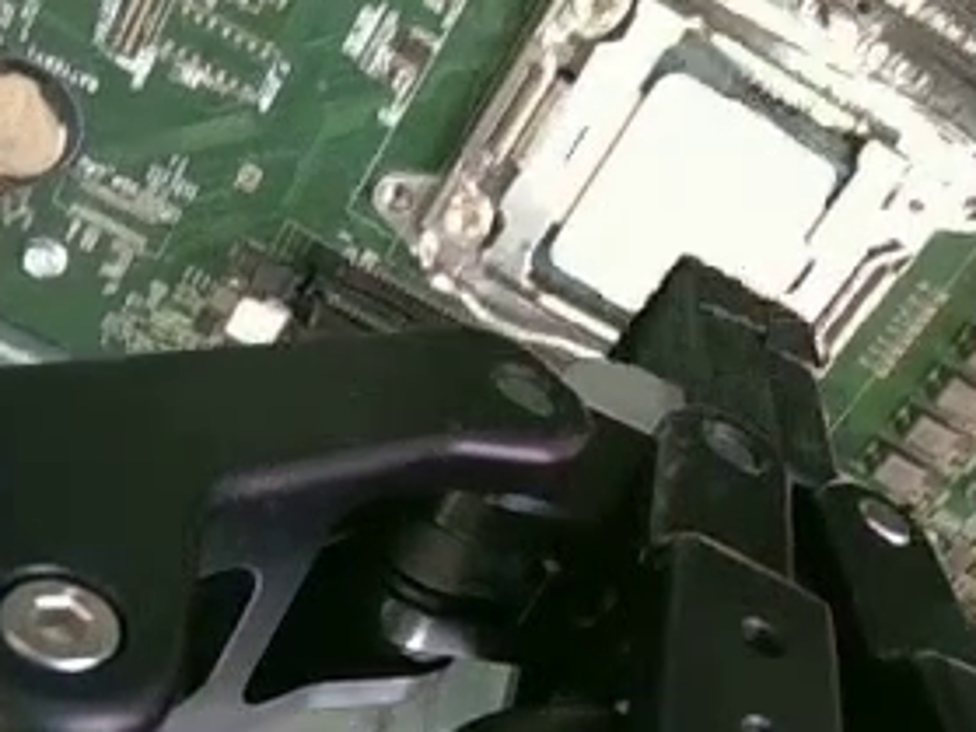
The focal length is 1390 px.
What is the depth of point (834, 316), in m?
0.274
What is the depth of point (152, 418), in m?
0.090
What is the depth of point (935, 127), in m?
0.257
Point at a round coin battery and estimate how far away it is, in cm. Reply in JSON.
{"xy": [12, 117], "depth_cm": 25.2}
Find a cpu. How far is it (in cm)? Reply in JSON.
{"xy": [687, 173], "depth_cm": 25.5}
